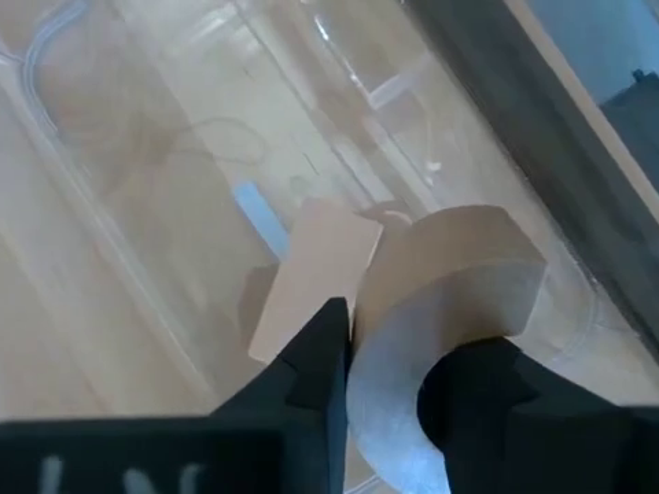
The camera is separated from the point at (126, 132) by 0.188 m.
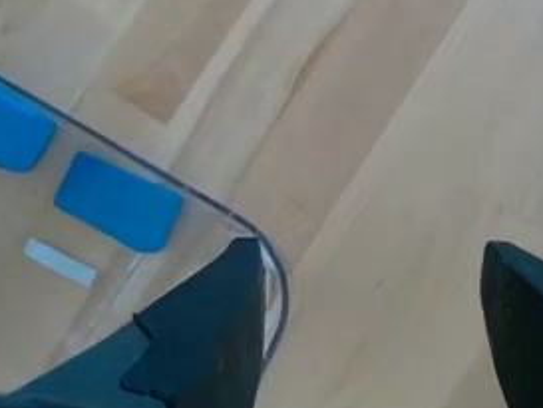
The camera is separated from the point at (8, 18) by 0.355 m.
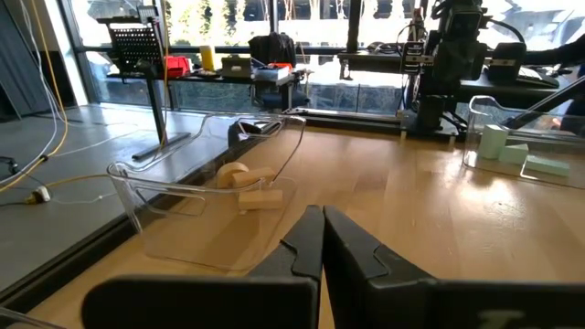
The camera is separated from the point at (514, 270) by 0.321 m.
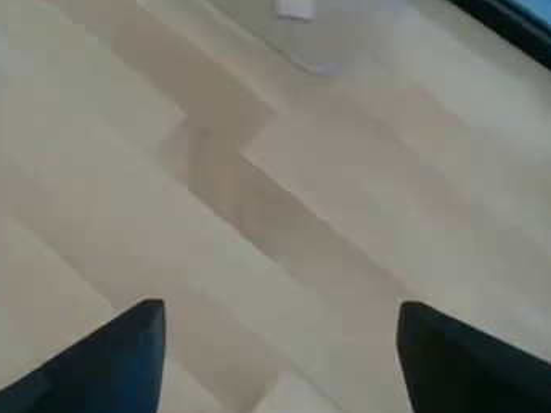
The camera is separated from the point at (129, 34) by 0.420 m.
